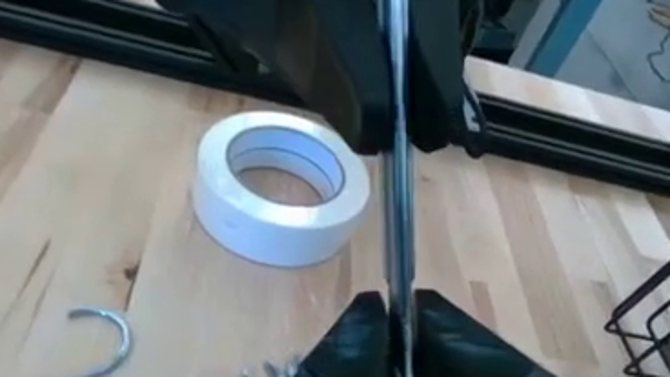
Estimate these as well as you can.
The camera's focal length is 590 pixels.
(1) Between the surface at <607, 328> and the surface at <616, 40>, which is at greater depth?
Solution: the surface at <616, 40>
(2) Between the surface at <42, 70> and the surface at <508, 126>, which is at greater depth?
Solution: the surface at <508, 126>
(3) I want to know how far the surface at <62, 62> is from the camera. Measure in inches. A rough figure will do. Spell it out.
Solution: eighteen inches
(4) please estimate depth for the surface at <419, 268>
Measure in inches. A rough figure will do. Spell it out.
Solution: sixteen inches
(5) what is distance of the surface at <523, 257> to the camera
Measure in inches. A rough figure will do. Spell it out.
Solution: eighteen inches
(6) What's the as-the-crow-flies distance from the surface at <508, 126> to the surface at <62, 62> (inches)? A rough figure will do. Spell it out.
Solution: sixteen inches
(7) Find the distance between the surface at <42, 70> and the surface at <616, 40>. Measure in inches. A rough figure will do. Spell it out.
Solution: one hundred sixteen inches
